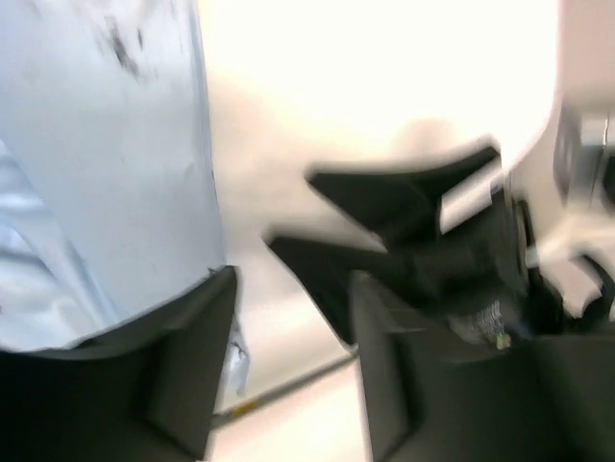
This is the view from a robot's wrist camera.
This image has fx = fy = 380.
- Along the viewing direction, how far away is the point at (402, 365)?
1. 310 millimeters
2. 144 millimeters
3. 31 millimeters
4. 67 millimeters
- 4
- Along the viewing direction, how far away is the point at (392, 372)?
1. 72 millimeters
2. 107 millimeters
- 1
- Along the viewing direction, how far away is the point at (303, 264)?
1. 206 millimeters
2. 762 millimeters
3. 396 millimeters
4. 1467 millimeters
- 1
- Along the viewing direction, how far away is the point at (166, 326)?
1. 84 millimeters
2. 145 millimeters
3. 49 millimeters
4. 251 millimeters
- 1
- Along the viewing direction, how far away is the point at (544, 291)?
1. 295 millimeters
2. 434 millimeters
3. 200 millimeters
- 3
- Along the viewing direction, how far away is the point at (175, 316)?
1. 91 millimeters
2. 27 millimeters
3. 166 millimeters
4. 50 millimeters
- 1
